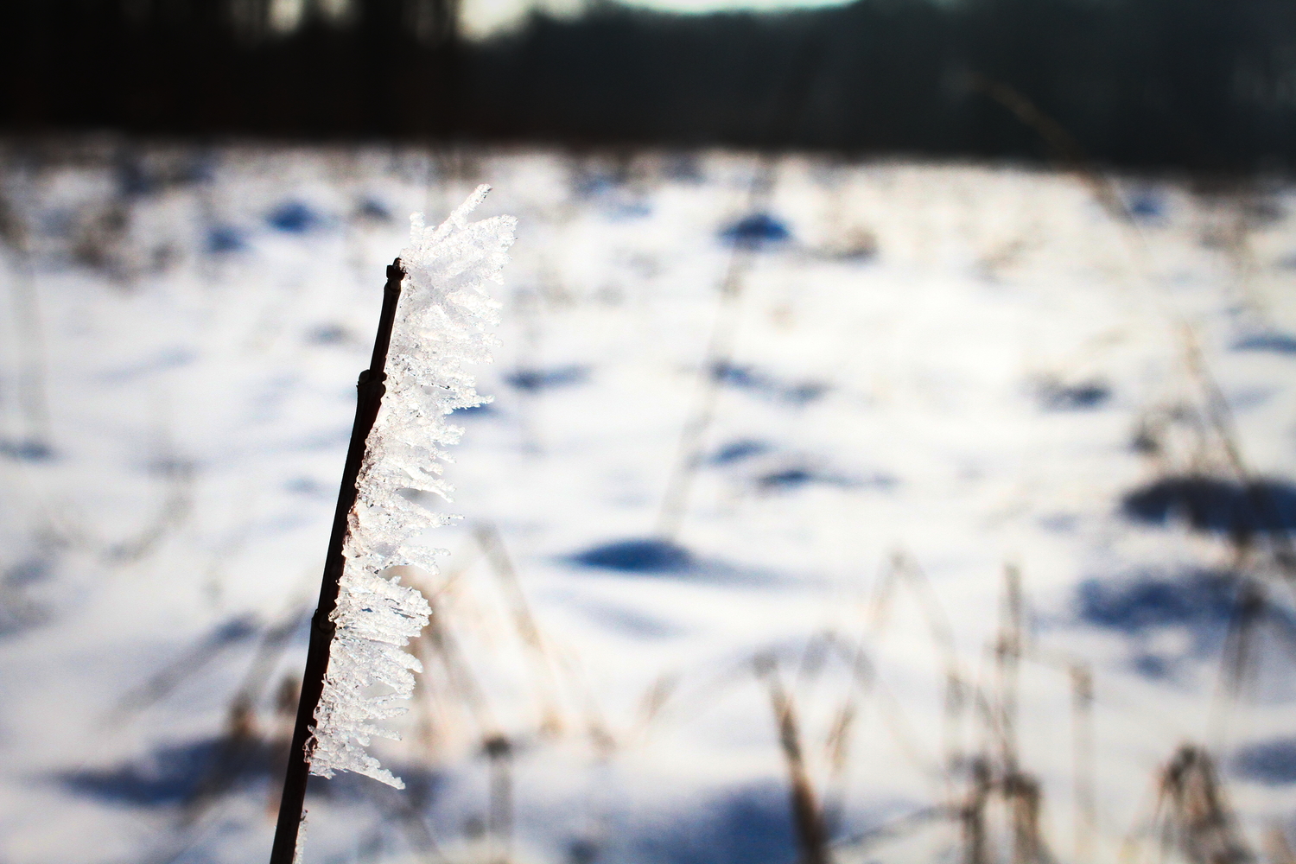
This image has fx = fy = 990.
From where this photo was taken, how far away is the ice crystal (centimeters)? approx. 16.1 cm
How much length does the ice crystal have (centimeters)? approx. 10.0 cm
